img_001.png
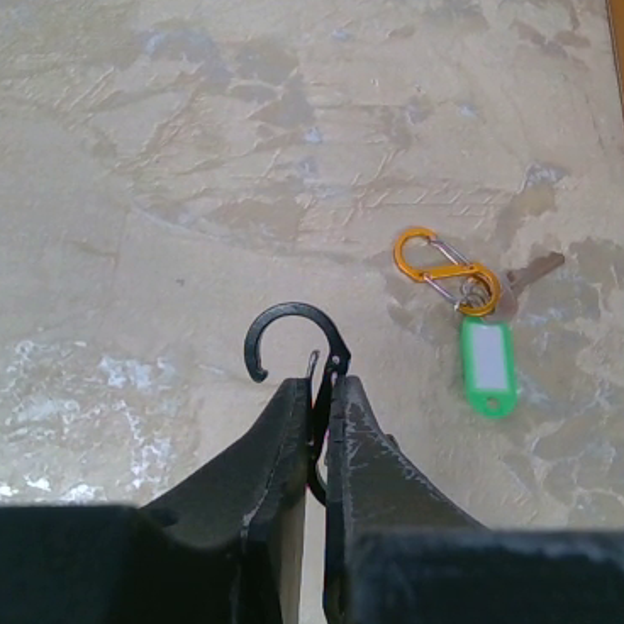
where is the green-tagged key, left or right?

right

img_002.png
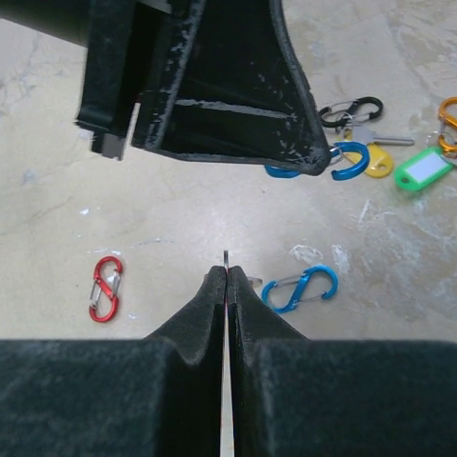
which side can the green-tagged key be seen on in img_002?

right

